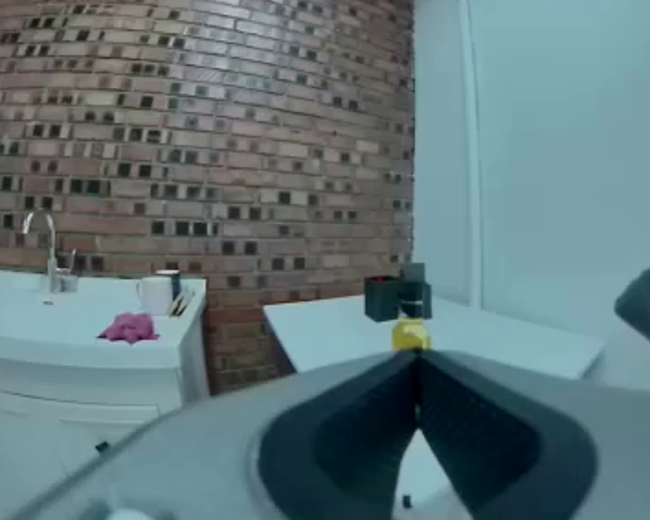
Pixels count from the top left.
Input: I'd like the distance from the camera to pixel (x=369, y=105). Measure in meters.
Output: 1.05 m
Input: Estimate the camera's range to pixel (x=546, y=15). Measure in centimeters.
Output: 45 cm
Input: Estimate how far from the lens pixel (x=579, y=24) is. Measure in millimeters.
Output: 365 mm
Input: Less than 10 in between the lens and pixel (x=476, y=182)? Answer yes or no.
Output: no
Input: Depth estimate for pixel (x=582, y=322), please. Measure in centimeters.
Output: 50 cm
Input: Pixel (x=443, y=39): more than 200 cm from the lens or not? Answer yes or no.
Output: no
